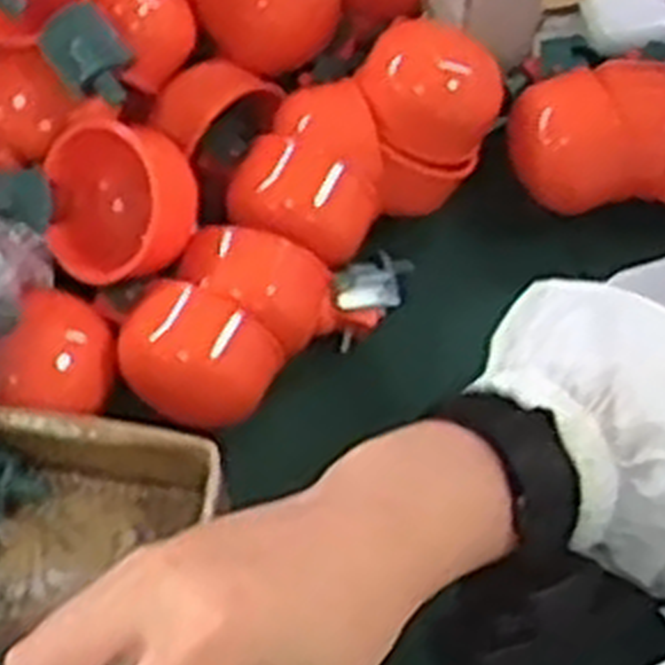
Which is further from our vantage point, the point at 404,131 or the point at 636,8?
the point at 636,8

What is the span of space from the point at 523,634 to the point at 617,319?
0.355 feet

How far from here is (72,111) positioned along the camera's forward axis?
55.7cm

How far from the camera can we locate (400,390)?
22.52 inches

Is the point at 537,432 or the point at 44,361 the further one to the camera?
the point at 44,361

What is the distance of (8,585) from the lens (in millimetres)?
511

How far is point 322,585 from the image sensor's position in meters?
0.382

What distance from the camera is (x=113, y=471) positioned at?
20.63 inches

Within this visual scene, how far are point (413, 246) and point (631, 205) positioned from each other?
10.1 centimetres

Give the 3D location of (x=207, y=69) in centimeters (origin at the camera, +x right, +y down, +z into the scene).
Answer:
(-5.5, -11.5, 57.8)

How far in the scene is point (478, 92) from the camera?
1.870ft

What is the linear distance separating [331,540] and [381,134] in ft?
0.714

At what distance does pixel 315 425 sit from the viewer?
0.563 m

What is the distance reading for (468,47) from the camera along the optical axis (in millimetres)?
561

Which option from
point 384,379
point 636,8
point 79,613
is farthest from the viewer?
point 636,8

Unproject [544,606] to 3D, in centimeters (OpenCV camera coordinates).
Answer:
(6.6, 8.5, 42.5)

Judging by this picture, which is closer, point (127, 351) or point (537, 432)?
point (537, 432)

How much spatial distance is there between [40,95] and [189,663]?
0.288 meters

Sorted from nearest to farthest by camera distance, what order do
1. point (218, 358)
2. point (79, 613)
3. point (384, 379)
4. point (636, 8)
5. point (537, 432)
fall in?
point (79, 613) → point (537, 432) → point (218, 358) → point (384, 379) → point (636, 8)

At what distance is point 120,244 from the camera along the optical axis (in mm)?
545

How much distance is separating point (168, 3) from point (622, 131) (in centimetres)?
20.4

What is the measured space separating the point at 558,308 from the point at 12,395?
214 millimetres

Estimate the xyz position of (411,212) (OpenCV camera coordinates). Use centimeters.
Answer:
(3.5, -5.3, 58.0)
